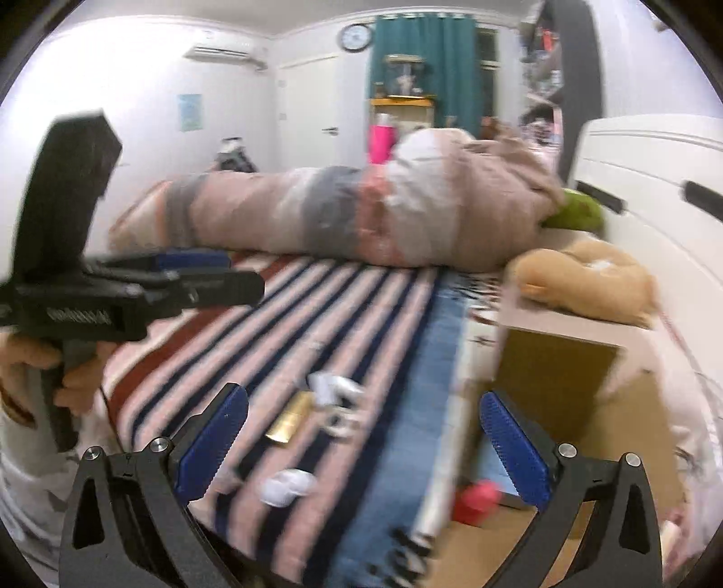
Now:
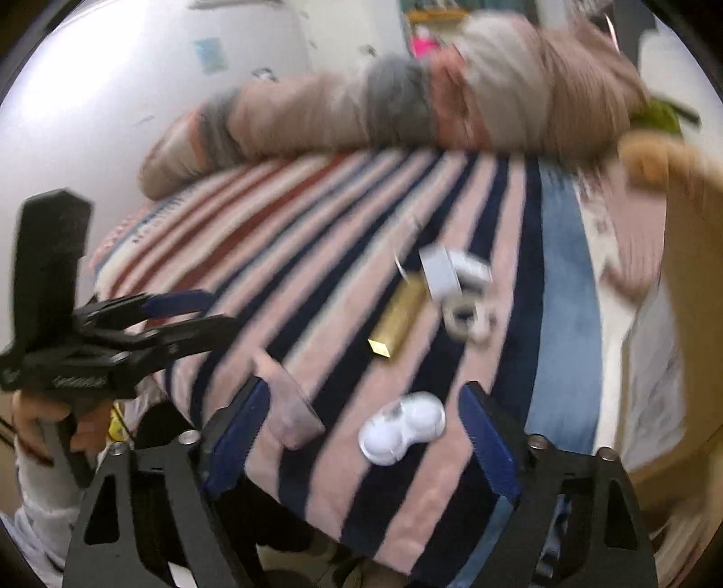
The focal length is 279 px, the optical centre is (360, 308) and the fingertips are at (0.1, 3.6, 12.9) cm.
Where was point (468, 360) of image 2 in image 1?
[334, 451]
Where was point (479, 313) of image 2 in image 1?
[346, 420]
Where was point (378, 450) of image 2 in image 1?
[274, 499]
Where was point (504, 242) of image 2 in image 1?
[383, 363]
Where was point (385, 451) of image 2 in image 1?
[278, 500]
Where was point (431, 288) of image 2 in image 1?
[317, 400]
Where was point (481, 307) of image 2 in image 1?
[348, 417]
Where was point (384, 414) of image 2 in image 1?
[277, 478]
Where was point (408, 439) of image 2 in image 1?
[293, 494]
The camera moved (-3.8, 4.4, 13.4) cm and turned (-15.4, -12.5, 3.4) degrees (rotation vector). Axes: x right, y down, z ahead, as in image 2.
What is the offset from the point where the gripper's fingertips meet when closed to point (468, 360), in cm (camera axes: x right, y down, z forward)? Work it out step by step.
Same point in image 1: (334, 451)
Lens distortion: too large to triangulate
Estimated depth ≈ 20.8 cm
Right of the camera ≈ 8.6 cm
Down from the camera ≈ 4.2 cm
From the fingertips = (right, down, depth) − fingertips = (8.6, 4.2, 20.8) − (0.1, 3.6, 12.9) = (8.5, 0.6, 7.9) cm
Between the fingers? no
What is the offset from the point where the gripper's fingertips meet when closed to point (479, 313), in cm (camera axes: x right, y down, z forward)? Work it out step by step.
Same point in image 1: (346, 420)
Lens distortion: too large to triangulate
Estimated depth ≈ 21.9 cm
Right of the camera ≈ 10.0 cm
Down from the camera ≈ 0.4 cm
From the fingertips = (right, down, depth) − fingertips = (10.0, 0.4, 21.9) − (0.1, 3.6, 12.9) = (9.9, -3.2, 9.0) cm
Between the fingers? no
